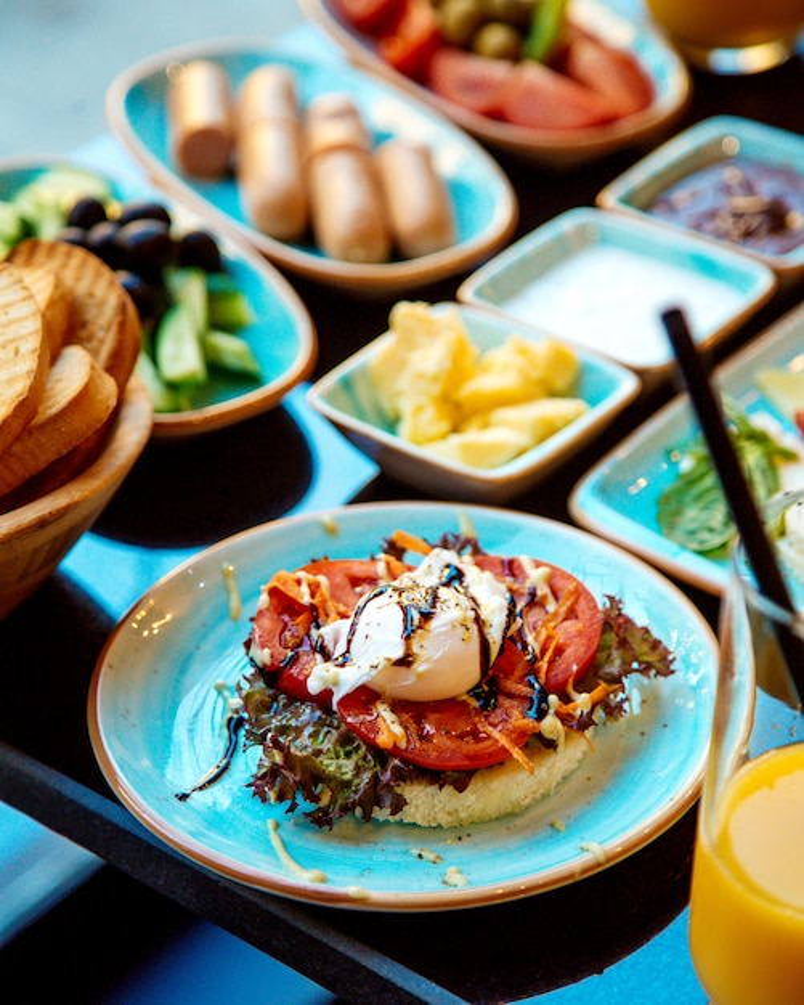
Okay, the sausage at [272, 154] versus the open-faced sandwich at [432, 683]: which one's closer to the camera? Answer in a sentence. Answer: Looking at the sausage at [272, 154] and the open-faced sandwich at [432, 683], what sits nearer the lens is the open-faced sandwich.
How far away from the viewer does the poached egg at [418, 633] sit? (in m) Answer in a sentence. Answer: The poached egg at [418, 633] is at a depth of 0.67m.
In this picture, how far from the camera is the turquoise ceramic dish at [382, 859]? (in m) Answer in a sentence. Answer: The turquoise ceramic dish at [382, 859] is at a depth of 0.66m.
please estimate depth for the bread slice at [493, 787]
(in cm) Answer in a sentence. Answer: From where the picture was taken, the bread slice at [493, 787] is about 67cm away.
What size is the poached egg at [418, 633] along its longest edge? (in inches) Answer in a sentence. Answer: In the real world, the longest dimension of the poached egg at [418, 633] is about 3in.
